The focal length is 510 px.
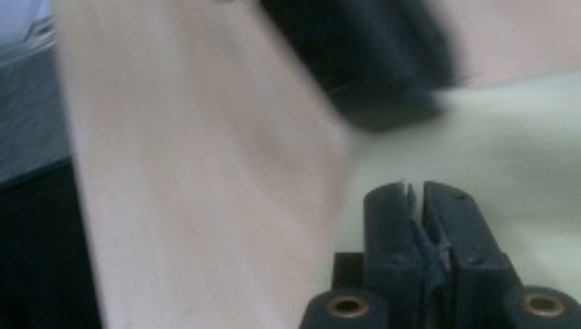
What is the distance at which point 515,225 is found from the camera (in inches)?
4.06

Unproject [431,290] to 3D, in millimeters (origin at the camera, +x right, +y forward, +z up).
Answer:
(21, 71, -19)

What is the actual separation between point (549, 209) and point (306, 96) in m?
0.087

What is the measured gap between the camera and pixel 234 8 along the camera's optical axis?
19.6 centimetres

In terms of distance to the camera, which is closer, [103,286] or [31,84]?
[103,286]

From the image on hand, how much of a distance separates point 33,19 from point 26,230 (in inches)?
45.52

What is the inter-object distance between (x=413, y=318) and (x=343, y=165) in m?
0.083

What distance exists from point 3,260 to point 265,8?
0.732 ft

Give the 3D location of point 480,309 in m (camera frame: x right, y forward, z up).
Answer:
(0.025, 0.063, -0.019)

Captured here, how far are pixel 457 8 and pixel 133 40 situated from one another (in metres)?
0.119

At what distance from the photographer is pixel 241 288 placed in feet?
0.442

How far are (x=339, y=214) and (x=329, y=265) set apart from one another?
0.015 m

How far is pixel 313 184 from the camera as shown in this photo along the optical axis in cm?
14.7

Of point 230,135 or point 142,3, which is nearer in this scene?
point 230,135

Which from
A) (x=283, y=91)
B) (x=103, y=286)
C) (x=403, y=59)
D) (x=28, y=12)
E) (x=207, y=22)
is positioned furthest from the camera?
(x=28, y=12)

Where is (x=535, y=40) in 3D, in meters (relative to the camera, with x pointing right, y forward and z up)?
(0.080, 0.155, 0.041)

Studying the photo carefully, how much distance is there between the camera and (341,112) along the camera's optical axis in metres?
0.115

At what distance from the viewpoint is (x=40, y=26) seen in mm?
1277

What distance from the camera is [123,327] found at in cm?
13.7

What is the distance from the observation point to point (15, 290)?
9.72 inches

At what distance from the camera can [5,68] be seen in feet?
4.074

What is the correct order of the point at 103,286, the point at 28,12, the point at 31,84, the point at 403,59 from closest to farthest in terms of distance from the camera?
1. the point at 403,59
2. the point at 103,286
3. the point at 31,84
4. the point at 28,12

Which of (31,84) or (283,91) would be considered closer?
(283,91)
